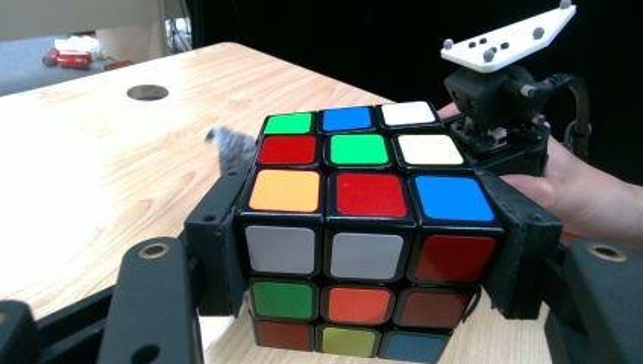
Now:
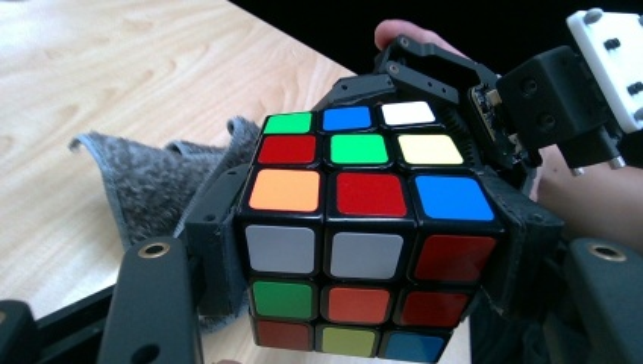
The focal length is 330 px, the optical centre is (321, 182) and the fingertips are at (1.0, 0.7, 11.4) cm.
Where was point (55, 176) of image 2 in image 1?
[177, 228]
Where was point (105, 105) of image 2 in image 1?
[213, 170]
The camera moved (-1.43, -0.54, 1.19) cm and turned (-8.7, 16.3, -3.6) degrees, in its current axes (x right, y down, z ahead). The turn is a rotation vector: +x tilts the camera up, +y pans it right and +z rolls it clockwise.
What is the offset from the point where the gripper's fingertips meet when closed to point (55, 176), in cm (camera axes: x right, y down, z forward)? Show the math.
Same point in image 1: (177, 228)
Lens distortion: small
With the camera's turn undone = (177, 228) rotated by (8.7, -16.3, 3.6) degrees = (46, 167)
Shift in x = 46 - 55 = -9 px, too small to triangulate
Depth ~ 20.6 cm
Right of the camera ~ -16.8 cm
Down from the camera ~ -0.3 cm
From the fingertips = (right, down, depth) - fingertips = (-16.8, -0.3, 20.6) - (1.0, 0.7, 11.4) = (-17.8, -1.0, 9.2) cm
Between the fingers? no
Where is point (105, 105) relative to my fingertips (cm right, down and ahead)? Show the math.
Same point in image 1: (213, 170)
Lens distortion: small, but there's too little parallax to triangulate reliably
Depth ~ 26.3 cm
Right of the camera ~ -17.4 cm
Down from the camera ~ -6.2 cm
From the fingertips = (right, down, depth) - fingertips = (-17.4, -6.2, 26.3) - (1.0, 0.7, 11.4) = (-18.4, -6.9, 14.9) cm
Between the fingers? no
